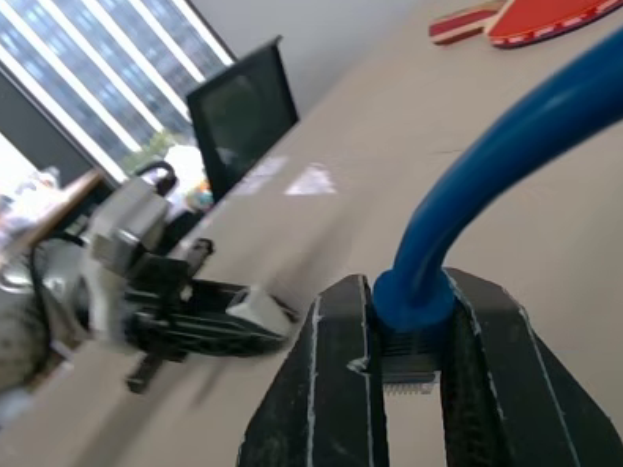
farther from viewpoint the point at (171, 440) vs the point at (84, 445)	the point at (84, 445)
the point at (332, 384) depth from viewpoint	6.7 cm
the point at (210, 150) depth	111.9 cm
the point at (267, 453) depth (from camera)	6.3 cm
